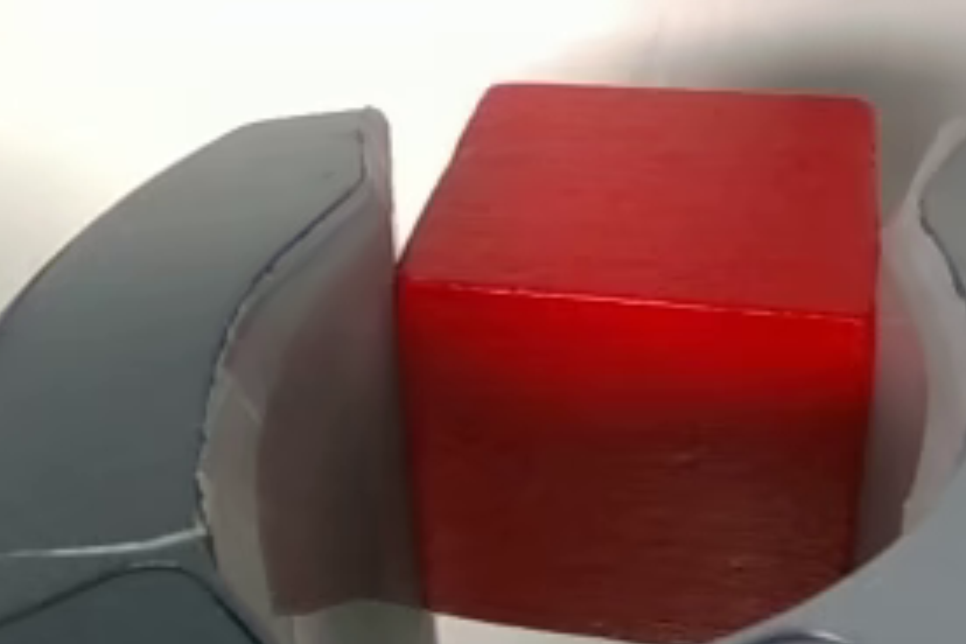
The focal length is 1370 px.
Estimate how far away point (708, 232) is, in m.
0.119
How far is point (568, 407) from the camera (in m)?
0.117
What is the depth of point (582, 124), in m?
0.136
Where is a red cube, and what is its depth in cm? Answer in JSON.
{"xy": [638, 362], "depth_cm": 11.3}
